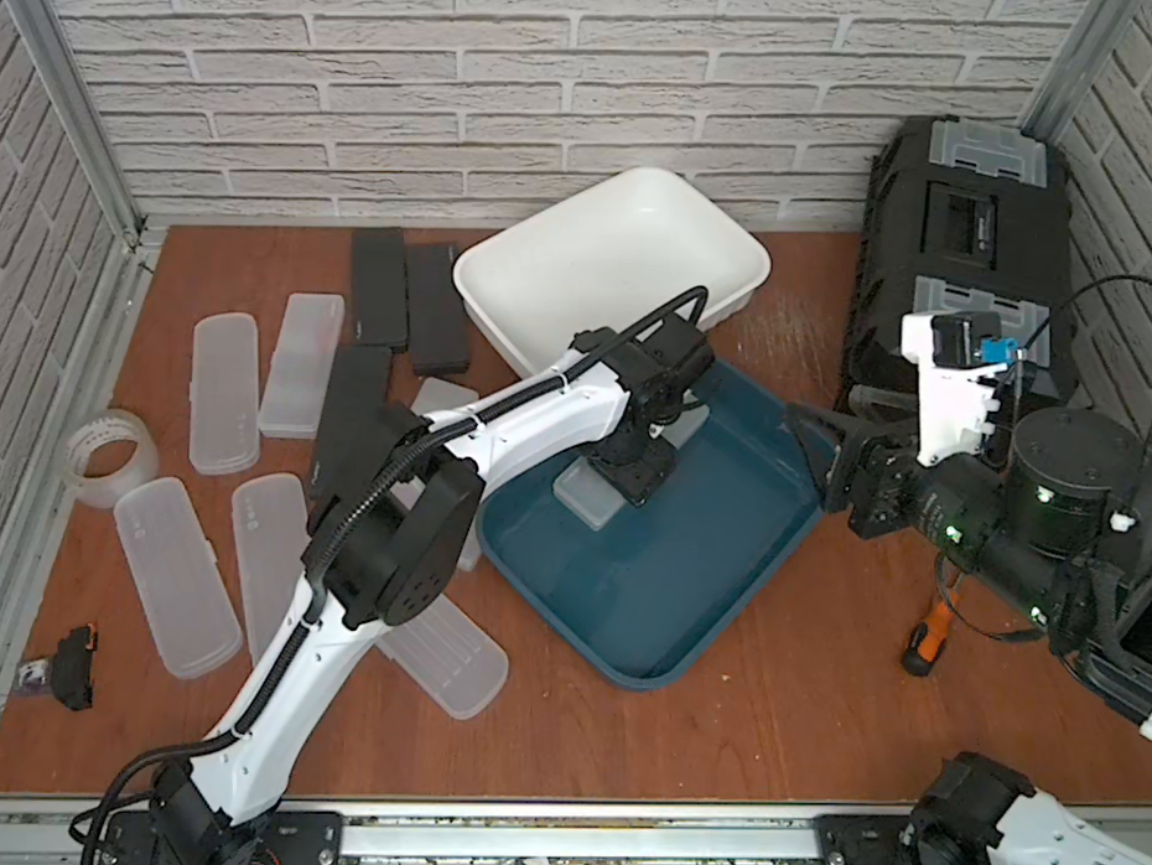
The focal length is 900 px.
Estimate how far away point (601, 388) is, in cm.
69.9
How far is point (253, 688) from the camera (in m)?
0.64
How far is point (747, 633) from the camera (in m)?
0.89
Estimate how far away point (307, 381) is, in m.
1.04
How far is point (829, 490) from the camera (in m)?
0.57
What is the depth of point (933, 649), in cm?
84.9
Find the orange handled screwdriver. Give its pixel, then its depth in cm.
(924, 645), 85.0 cm
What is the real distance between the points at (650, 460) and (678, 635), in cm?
16.8
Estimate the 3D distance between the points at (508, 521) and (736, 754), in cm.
30.6
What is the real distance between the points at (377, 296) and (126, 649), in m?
0.48
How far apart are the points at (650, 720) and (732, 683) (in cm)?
8.8
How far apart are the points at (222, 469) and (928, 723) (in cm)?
75.6
